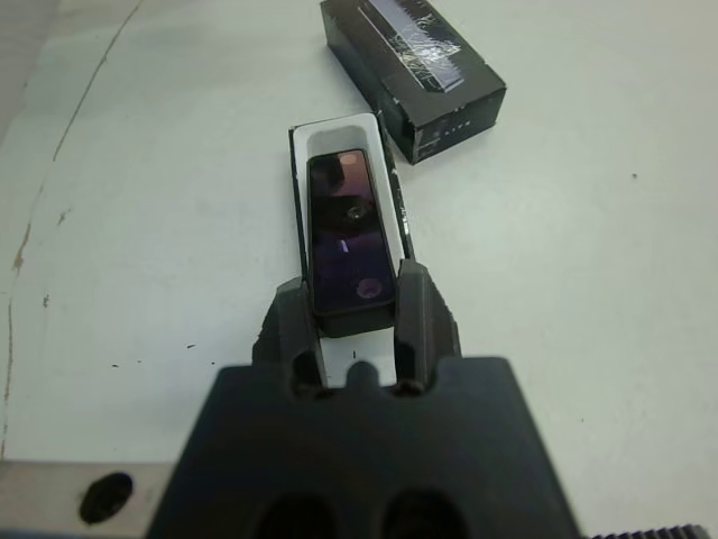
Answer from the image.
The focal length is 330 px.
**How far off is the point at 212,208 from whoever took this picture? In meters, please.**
0.180 meters

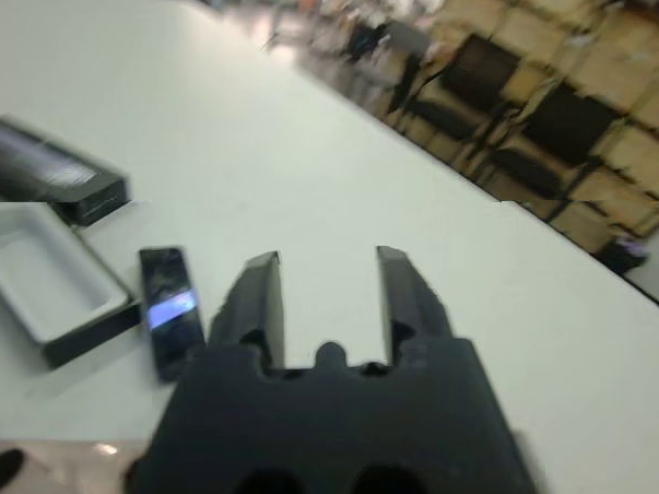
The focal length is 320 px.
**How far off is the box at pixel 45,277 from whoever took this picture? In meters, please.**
0.187 meters

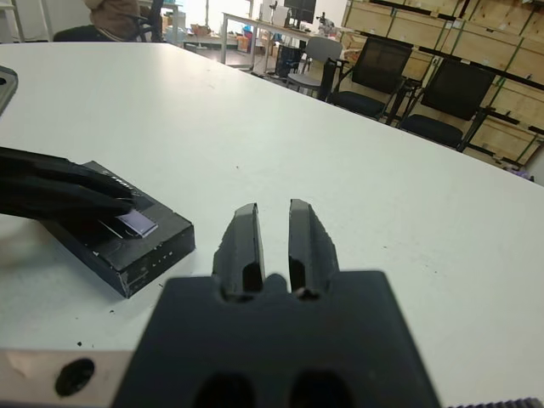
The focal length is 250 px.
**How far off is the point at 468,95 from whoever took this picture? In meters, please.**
1.757 meters

